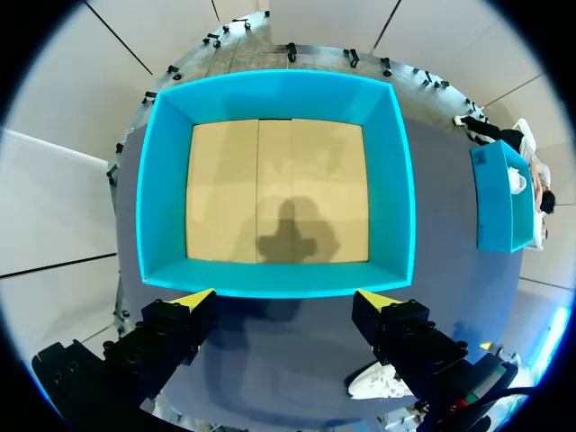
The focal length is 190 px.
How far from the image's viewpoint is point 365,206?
344mm

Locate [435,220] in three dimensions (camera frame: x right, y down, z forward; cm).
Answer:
(34.8, 0.1, 34.7)

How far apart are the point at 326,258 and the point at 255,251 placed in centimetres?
13.1

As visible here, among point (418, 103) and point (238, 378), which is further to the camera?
point (418, 103)

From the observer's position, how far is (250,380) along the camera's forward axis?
34.5cm

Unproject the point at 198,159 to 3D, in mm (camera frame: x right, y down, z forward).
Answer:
(-177, -122, 340)

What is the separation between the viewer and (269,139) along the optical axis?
13.41 inches

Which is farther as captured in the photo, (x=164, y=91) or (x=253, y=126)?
(x=253, y=126)

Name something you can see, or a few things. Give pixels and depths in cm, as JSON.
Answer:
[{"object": "empty blue shoebox", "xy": [276, 186], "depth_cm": 34.1}]

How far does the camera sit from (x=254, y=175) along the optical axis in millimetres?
341

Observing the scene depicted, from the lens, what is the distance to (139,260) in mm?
204

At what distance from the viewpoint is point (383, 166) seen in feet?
0.898

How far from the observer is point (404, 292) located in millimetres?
346

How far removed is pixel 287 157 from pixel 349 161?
0.120 m

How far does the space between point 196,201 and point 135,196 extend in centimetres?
18.2

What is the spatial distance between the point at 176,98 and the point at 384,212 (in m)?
0.399

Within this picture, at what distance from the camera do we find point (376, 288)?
20.5 cm
